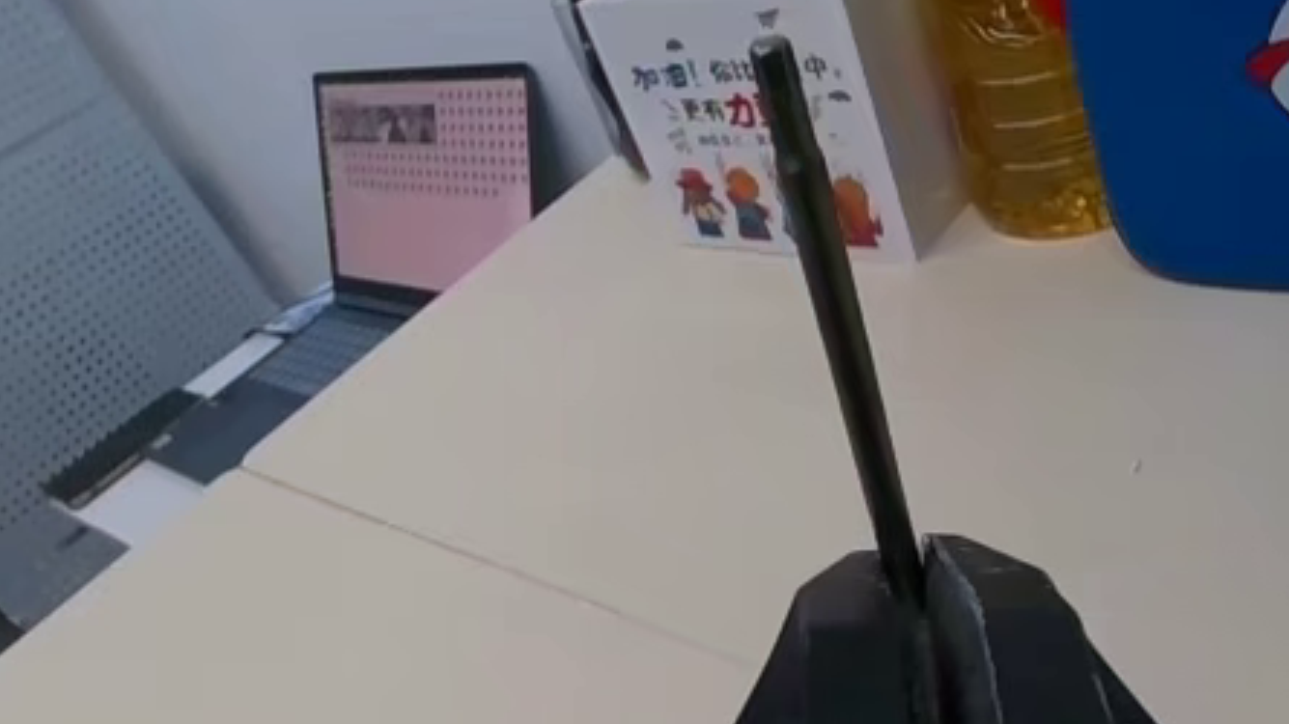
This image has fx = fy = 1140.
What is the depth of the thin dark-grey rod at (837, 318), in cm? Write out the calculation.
True span ≈ 4.4 cm
Edges: (768, 39), (908, 601)
Apparent span = √((908 - 768)² + (601 - 39)²) = 579 px
Distance from the camera = focal length · true span / apparent span = 1140 · 4.4 / 579 = 8.7 cm
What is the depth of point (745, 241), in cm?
63.6
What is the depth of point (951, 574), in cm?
8.6
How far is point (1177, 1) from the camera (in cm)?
39.4
